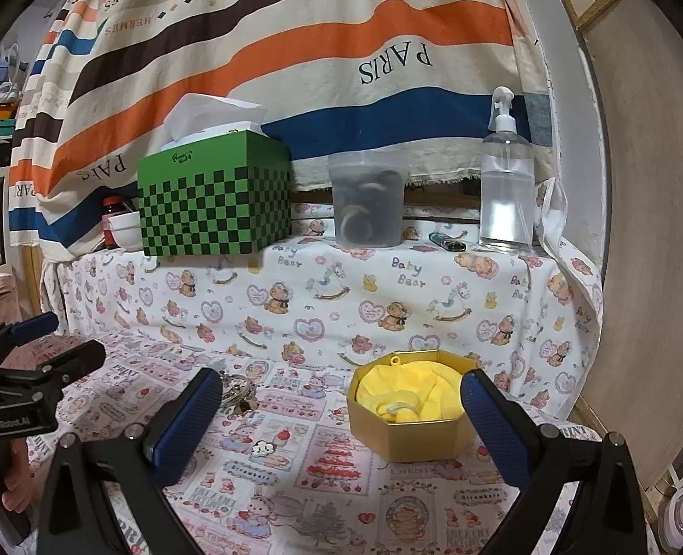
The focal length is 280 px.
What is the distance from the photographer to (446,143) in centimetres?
28.6

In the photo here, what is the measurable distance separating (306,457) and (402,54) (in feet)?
1.391

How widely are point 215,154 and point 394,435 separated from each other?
0.308 metres

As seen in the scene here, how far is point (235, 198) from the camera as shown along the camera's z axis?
269mm

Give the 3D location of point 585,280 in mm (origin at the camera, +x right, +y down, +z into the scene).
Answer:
(266, 0, 222)

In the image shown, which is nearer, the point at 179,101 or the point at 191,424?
the point at 191,424

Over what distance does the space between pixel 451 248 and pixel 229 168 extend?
25.0 cm

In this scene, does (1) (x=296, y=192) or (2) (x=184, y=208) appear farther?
(1) (x=296, y=192)

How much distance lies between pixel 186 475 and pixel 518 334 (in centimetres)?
35.2

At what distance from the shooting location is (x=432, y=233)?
35.1 centimetres

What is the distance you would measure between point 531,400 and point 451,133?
35.8cm

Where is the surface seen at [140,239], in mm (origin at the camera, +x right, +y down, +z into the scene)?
(-301, -59, 340)

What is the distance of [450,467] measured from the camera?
16.9 cm

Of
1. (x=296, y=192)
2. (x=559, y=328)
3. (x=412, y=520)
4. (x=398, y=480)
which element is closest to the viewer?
(x=412, y=520)

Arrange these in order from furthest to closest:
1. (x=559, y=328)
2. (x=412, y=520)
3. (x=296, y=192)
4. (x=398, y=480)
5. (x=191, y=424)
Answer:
(x=296, y=192), (x=559, y=328), (x=398, y=480), (x=412, y=520), (x=191, y=424)

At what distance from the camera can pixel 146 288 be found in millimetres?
349

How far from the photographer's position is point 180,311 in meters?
0.346

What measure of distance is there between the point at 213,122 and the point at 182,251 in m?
0.180

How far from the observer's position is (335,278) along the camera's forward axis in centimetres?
29.9

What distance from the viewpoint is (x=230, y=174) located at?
0.858 ft

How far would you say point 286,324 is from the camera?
1.054 ft

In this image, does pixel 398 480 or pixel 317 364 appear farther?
pixel 317 364

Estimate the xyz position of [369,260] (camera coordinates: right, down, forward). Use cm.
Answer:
(2.8, -1.7, 28.4)
